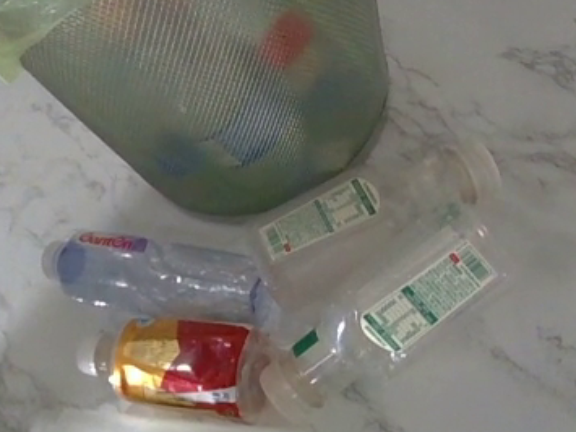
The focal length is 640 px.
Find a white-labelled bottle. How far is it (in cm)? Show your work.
Location: (430, 275)
Opposite edges: (264, 391), (491, 234)
Size in the image = sqrt((491 - 264)^2 + (391 - 234)^2) = 276 px
Real size ≈ 15.9 cm
Distance = focal length * real size / size in the image = 640 * 15.9 / 276 = 36.9 cm
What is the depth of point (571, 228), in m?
0.400
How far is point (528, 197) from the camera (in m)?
0.420
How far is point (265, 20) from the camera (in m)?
0.315
